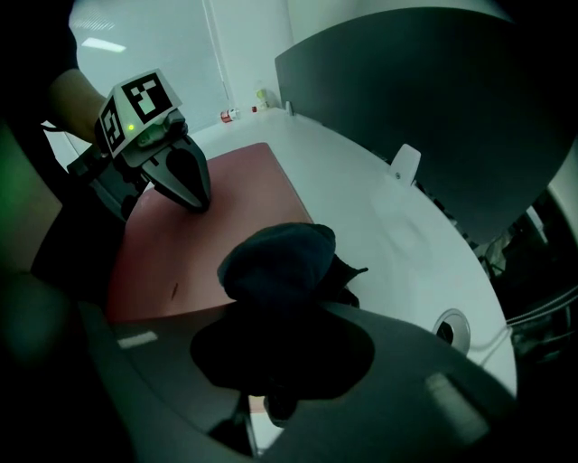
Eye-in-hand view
how far apart the dark bunched cloth located at (x=275, y=258) and the spot at pixel (x=211, y=191) -> Approximately 19.9 cm.
Please estimate how far the spot at pixel (x=305, y=165) lies from the spot at pixel (x=278, y=177). -> Best guess: 5.6 cm.
the depth at the spot at pixel (x=211, y=191)? -> That's 21.7 cm.
Range to the spot at pixel (x=369, y=208)? -> 15.7 cm, roughly.
From the camera's point of view, which is nearer: the spot at pixel (x=182, y=205) or the dark bunched cloth located at (x=275, y=258)? -> The dark bunched cloth located at (x=275, y=258), it seems.
Is the gap between the camera and the spot at pixel (x=398, y=141) smaller than 30 cm? Return a boolean. -> True
